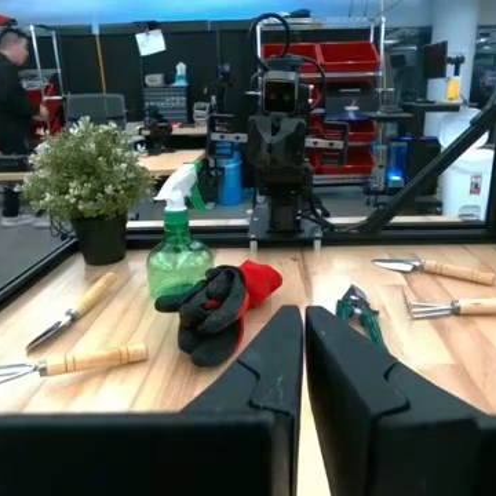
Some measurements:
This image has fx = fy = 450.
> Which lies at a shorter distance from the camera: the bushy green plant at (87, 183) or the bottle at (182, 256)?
The bottle
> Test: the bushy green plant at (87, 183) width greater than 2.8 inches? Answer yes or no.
Yes
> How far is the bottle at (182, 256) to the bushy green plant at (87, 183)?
Approx. 8.0 inches
